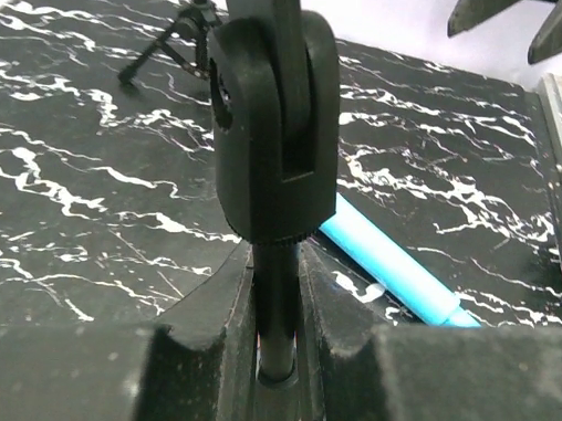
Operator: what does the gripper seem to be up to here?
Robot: maybe reaching over the table, but it's hard to tell
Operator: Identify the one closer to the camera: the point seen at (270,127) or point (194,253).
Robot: the point seen at (270,127)
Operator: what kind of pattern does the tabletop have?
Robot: white marble-like veins on black
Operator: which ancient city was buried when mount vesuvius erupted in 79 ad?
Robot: pompeii
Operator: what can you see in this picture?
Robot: a black gripper mechanism up close, a bright cylinder-shaped thing, and a small black stand with legs, all over a dark surface.
